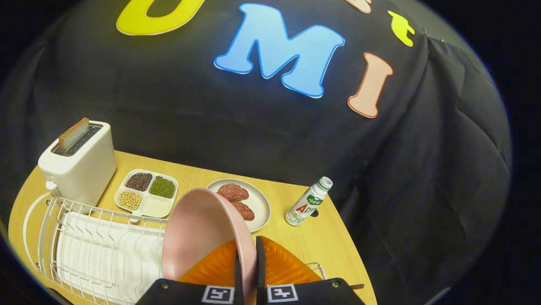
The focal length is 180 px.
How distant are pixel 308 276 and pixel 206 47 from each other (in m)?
0.568

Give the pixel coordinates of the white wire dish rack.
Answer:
[82, 237]

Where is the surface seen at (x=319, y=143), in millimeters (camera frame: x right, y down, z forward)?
(192, -42, 685)

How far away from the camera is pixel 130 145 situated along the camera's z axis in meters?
0.494

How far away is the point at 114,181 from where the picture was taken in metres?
0.379

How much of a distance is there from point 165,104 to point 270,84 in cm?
32.8

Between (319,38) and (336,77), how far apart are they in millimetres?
168

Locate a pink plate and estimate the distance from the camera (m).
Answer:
(199, 232), 0.195 m

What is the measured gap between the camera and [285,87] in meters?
0.533

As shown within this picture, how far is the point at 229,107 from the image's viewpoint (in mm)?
528

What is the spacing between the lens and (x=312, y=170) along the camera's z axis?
0.756 meters

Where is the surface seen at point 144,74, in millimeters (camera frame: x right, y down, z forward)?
(-355, -278, 384)

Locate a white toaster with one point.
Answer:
(78, 163)

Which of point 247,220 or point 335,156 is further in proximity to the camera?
point 335,156

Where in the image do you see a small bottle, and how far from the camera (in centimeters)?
[308, 202], 47.6 centimeters

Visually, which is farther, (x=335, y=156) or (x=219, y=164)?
(x=335, y=156)

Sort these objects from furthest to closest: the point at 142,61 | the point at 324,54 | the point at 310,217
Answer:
the point at 310,217 → the point at 324,54 → the point at 142,61

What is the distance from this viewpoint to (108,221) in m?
0.259

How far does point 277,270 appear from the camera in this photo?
8.3cm

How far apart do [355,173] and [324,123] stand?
0.399 meters

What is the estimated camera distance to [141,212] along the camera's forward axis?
331mm

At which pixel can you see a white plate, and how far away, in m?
[257,205], 0.538 m

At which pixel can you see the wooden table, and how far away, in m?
[328,237], 0.533 m
